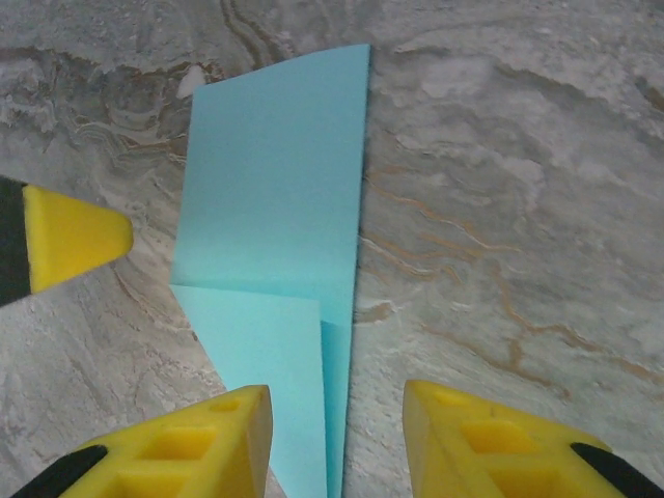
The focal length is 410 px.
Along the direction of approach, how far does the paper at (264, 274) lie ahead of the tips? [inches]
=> 3.3
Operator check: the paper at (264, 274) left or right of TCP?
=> left
